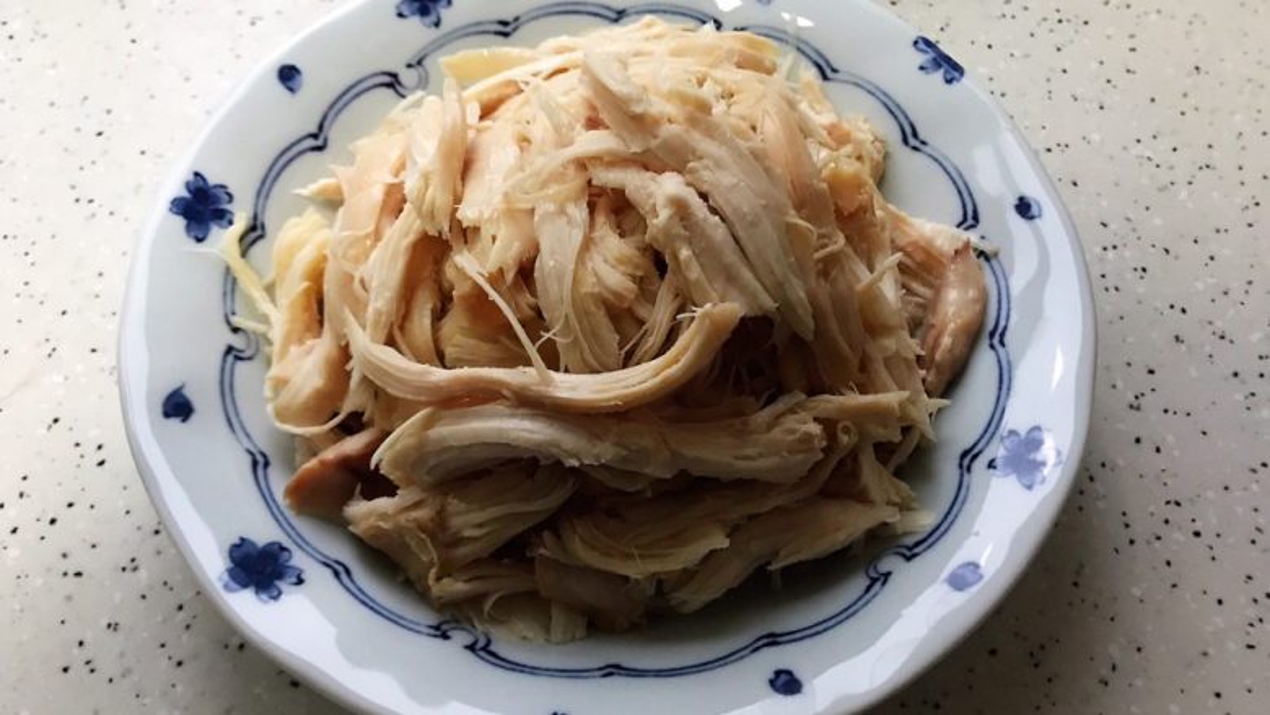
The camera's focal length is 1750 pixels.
Question: need width of the food on plate
In cm, please.
Answer: About 16.1 cm

Question: What's the z-distance of the food on plate from the camera? In cm, please.
Answer: About 38.2 cm

